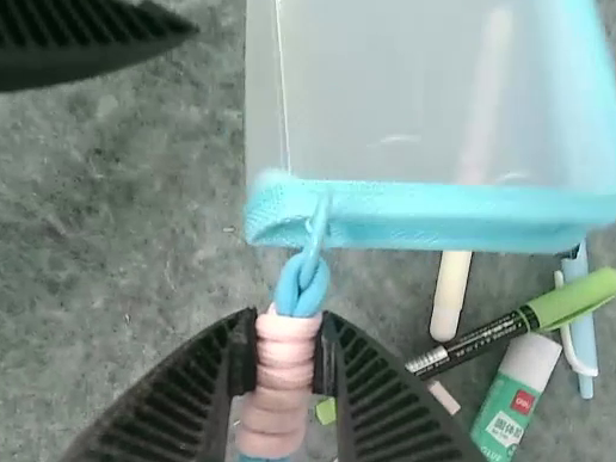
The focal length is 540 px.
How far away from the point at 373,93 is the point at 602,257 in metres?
0.130

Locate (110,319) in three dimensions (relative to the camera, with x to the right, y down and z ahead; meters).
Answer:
(-0.079, 0.035, 0.216)

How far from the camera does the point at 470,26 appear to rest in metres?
0.237

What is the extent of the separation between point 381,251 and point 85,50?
5.97 inches

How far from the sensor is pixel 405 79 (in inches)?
9.16

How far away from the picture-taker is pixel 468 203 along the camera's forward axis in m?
0.154

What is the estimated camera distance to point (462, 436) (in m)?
0.089

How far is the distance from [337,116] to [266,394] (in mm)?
137

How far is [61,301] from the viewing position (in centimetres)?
21.4

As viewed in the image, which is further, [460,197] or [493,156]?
[493,156]

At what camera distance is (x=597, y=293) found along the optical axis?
0.750 ft

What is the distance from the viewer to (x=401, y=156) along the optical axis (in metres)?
0.232

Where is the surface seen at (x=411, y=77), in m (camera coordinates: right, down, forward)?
(0.045, -0.066, 0.233)

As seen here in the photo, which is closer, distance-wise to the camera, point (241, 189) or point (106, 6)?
point (106, 6)

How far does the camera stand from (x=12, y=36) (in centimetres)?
9.9

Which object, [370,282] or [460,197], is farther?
[370,282]

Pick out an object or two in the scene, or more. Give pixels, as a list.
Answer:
- blue cord [303, 279]

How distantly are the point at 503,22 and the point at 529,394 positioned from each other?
0.161 m
